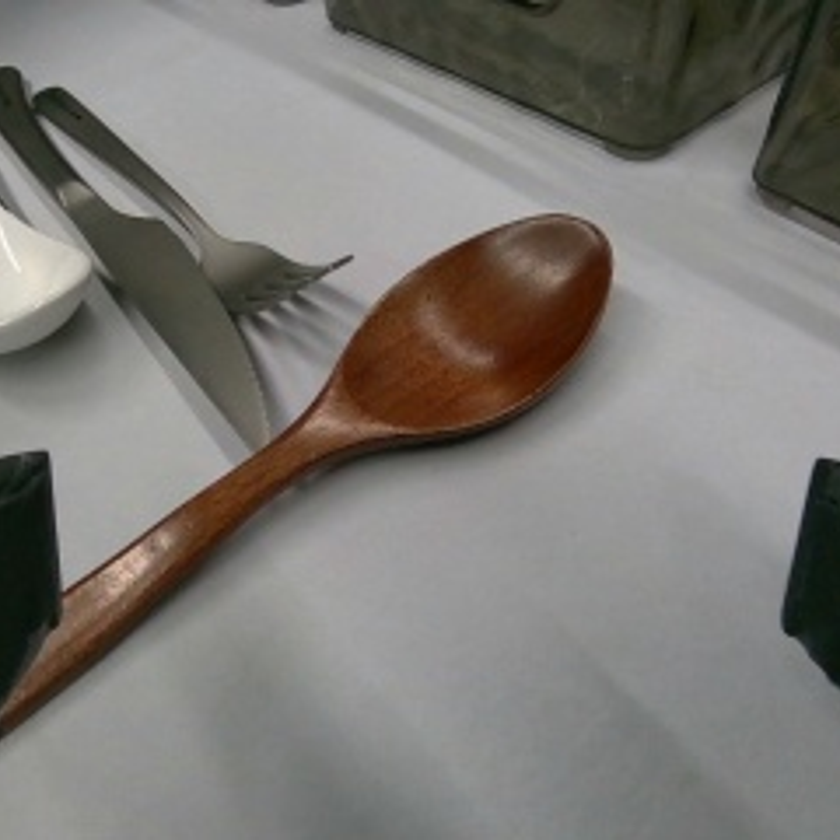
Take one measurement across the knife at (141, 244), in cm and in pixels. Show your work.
Physical size ≈ 2.1 cm
Edges: (110, 270), (167, 224)
Apparent size = √((167 - 110)² + (270 - 224)²) = 73 px
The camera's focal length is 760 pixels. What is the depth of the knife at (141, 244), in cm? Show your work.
Depth = focal length × physical size / apparent size = 760 × 2.1 / 73 = 21.9 cm
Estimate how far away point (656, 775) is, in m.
0.112
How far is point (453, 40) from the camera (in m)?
0.237
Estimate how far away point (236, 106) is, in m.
0.256
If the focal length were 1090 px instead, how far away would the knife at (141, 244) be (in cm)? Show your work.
Depth = focal length × physical size / apparent size = 1090 × 2.1 / 73 = 31.4 cm
